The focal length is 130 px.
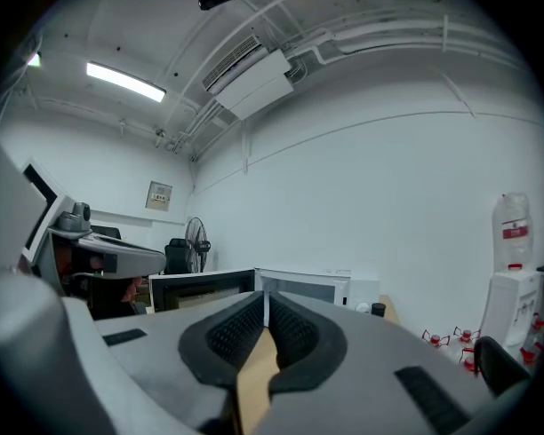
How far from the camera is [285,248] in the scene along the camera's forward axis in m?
1.187

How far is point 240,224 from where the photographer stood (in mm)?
1592

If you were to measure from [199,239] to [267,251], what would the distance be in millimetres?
875

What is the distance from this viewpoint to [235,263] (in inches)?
60.29

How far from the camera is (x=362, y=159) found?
0.925m

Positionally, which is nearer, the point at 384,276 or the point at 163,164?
the point at 384,276

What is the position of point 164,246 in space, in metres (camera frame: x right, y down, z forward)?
(-2.070, 0.543, 2.146)

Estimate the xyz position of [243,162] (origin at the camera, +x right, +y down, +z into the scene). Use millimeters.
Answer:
(-391, -761, 1742)

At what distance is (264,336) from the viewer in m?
0.381

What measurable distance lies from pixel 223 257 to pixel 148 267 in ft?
5.645

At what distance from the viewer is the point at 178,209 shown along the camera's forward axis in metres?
2.427

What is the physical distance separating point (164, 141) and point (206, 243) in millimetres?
2406

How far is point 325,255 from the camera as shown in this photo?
974mm

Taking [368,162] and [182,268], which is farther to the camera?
[182,268]

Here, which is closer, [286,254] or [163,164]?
[286,254]

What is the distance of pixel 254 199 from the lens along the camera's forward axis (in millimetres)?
1528

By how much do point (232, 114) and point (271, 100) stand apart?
37.84 inches
